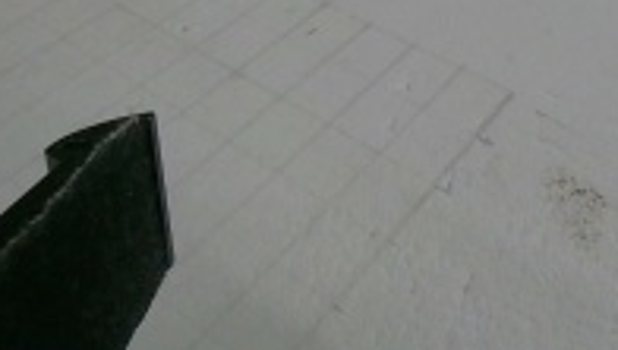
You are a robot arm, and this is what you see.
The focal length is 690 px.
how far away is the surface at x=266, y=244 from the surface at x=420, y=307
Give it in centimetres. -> 4.4 centimetres
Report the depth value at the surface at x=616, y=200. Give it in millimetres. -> 189 millimetres
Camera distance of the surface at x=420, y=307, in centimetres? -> 17.2 centimetres
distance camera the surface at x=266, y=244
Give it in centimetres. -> 18.6 centimetres
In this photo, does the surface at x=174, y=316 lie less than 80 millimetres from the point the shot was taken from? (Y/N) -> N
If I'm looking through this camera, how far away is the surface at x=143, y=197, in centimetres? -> 9.4 centimetres
